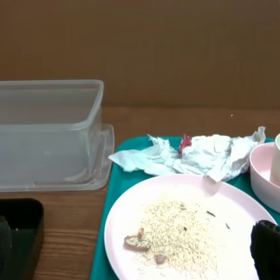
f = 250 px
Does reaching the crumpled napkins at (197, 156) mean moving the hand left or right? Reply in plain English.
Easy: right.
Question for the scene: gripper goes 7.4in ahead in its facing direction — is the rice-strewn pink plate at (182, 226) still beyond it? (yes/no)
no
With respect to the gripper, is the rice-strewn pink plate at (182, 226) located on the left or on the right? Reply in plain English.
Looks like right.
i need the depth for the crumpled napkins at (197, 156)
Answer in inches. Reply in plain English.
Looks like 14.3in.
